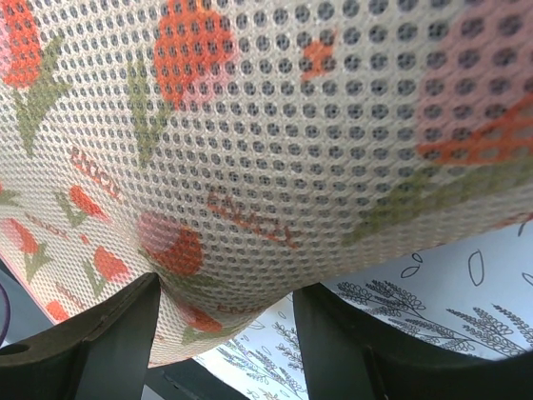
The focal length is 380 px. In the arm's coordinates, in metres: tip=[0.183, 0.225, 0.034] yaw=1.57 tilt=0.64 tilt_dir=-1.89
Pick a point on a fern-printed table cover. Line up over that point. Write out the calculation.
Fern-printed table cover: pixel (460, 295)
Spot straight below the gripper: (225, 280)
Error right in the image ≈ 0.075 m
Error up in the image ≈ 0.019 m, ignoring height (the point only appears below the landing spot because of the viewpoint)
Image right, in the arm's axes = (cos(yaw), sin(yaw)) = (cos(1.57), sin(1.57)) = (0.001, 1.000)
Image up, in the arm's axes = (-sin(yaw), cos(yaw)) = (-1.000, 0.001)
Move = error right × image right + error up × image up = 0.075 × (0.001, 1.000) + 0.019 × (-1.000, 0.001) = (-0.019, 0.075) m
New position = tip + move = (0.183, 0.225) + (-0.019, 0.075) = (0.164, 0.300) m
Distance to move = √((-0.019)² + 0.075²) = 0.077 m
Lined up already (within 0.02 m)? 0.077 ≥ 0.02, so no
